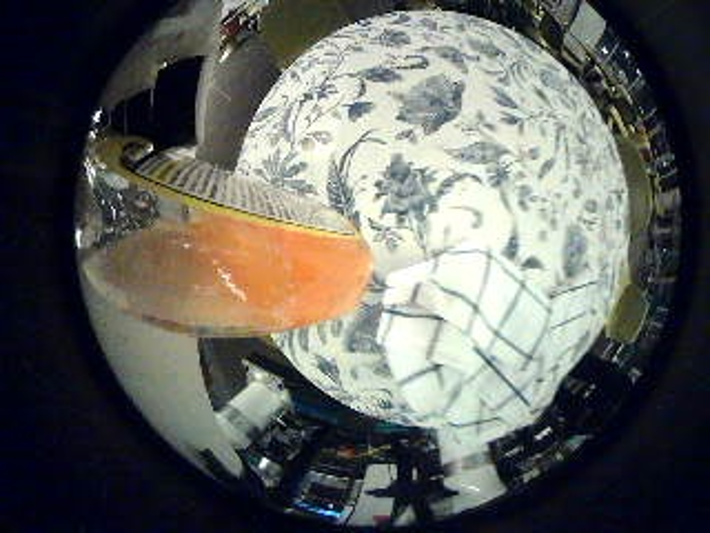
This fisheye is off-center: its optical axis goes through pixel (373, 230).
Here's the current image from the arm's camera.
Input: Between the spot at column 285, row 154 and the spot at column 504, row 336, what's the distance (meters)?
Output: approx 0.344 m
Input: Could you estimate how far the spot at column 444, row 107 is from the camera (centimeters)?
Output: 18.5 cm or so.
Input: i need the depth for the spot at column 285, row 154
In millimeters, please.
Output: I'd estimate 204 mm.
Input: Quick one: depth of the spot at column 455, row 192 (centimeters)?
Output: That's 17.8 cm.
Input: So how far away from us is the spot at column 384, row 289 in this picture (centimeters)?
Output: I'd say 18.1 cm.
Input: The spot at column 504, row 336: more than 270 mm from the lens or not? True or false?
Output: false
